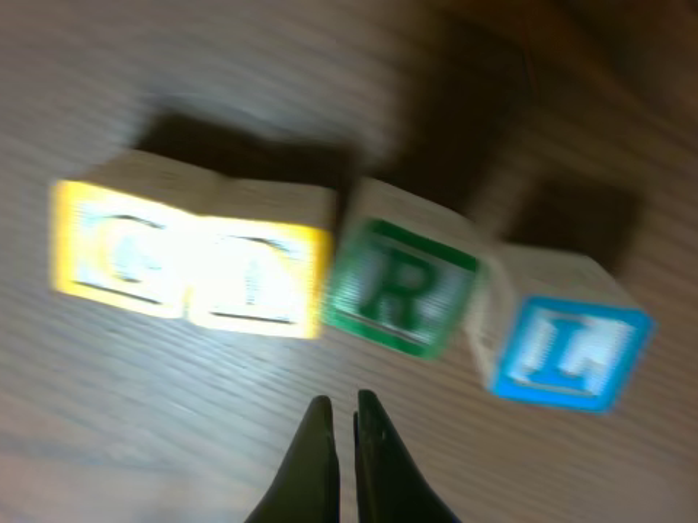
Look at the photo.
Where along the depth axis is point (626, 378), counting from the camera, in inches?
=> About 6.0 inches
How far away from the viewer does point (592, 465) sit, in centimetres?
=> About 17.0 centimetres
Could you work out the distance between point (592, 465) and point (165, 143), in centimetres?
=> About 17.7 centimetres
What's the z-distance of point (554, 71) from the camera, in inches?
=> About 4.5 inches
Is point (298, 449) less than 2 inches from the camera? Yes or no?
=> No
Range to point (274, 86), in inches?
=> About 4.6 inches
